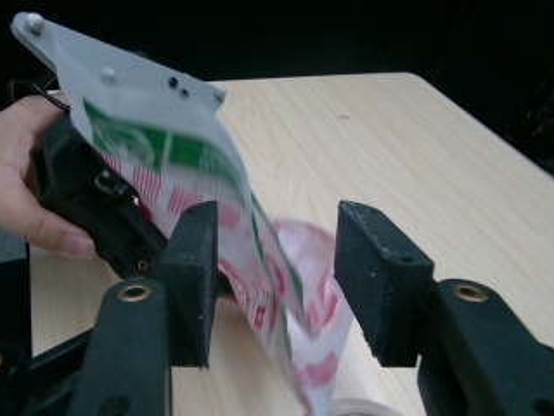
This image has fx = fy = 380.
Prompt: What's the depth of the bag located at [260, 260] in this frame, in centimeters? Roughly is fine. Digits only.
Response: 18

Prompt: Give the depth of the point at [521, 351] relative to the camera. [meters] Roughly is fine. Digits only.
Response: 0.06

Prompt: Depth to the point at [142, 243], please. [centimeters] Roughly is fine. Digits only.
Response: 19

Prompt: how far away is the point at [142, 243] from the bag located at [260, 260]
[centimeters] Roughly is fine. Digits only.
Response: 6

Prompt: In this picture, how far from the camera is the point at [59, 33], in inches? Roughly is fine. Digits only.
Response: 5

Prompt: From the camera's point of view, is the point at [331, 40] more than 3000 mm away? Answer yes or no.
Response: no

